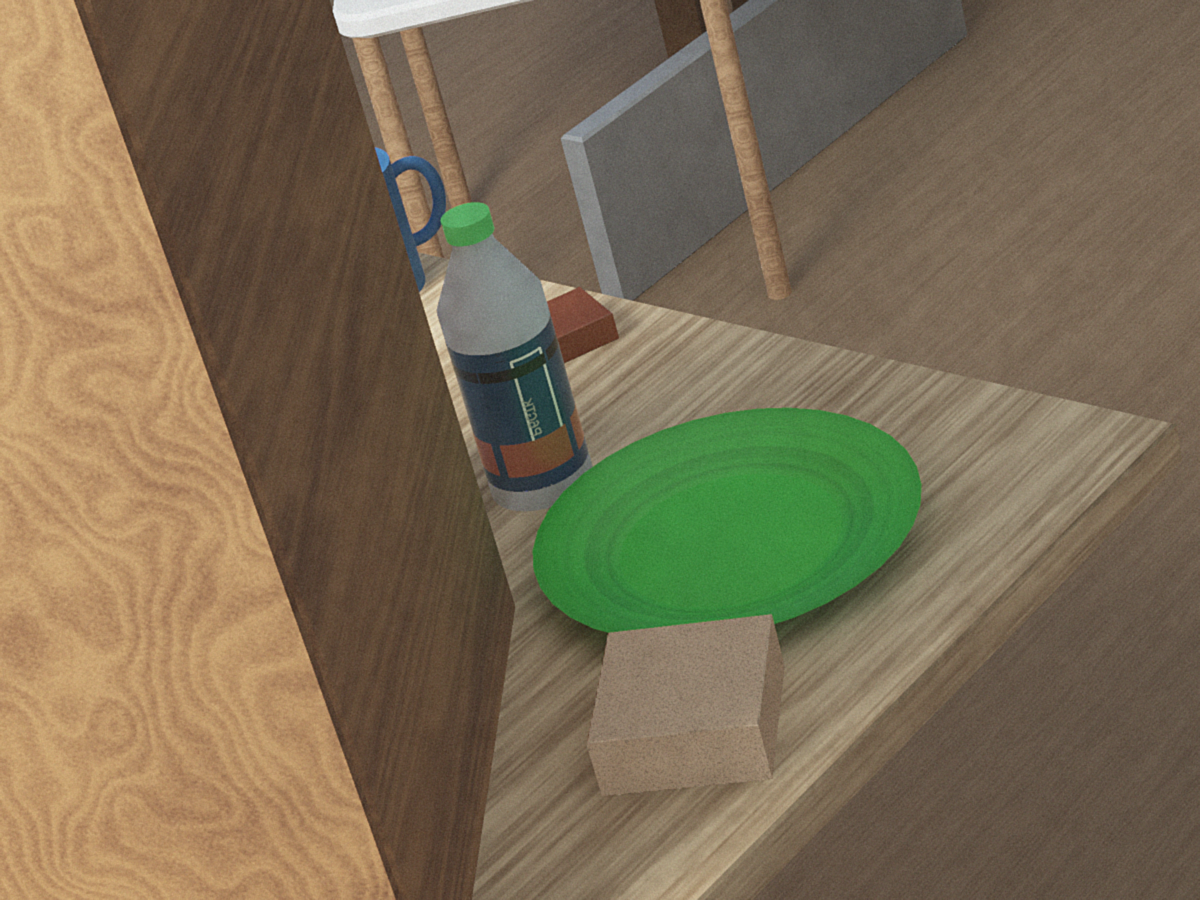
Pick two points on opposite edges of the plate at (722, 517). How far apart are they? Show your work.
Actual size ≈ 23.5 cm
Endpoints: (539, 528), (919, 507)
Size in pixels = sqrt((919 - 539)^2 + (528 - 507)^2) = 381 px
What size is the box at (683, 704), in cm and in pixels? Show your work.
Actual size ≈ 10.4 cm
Endpoints: (592, 714), (781, 695)
Size in pixels = sqrt((781 - 592)^2 + (714 - 695)^2) = 190 px
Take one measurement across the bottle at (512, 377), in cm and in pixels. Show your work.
Actual size ≈ 20.1 cm
Endpoints: (461, 205), (550, 506)
Size in pixels = sqrt((550 - 461)^2 + (506 - 205)^2) = 314 px
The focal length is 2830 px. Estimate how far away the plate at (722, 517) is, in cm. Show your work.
Depth = focal length * actual size / size in pixels = 2830 * 23.5 / 381 = 174.6 cm
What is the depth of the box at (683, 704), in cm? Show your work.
Depth = focal length * actual size / size in pixels = 2830 * 10.4 / 190 = 154.9 cm
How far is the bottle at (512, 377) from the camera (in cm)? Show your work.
Depth = focal length * actual size / size in pixels = 2830 * 20.1 / 314 = 181.2 cm
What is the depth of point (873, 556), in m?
1.62
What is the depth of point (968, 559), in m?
1.62
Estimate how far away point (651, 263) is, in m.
3.37
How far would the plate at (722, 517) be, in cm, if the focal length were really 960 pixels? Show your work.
Depth = focal length * actual size / size in pixels = 960 * 23.5 / 381 = 59.2 cm
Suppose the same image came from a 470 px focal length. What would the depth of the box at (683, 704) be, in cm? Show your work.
Depth = focal length * actual size / size in pixels = 470 * 10.4 / 190 = 25.7 cm
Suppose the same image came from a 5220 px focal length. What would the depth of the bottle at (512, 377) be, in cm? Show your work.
Depth = focal length * actual size / size in pixels = 5220 * 20.1 / 314 = 334.1 cm
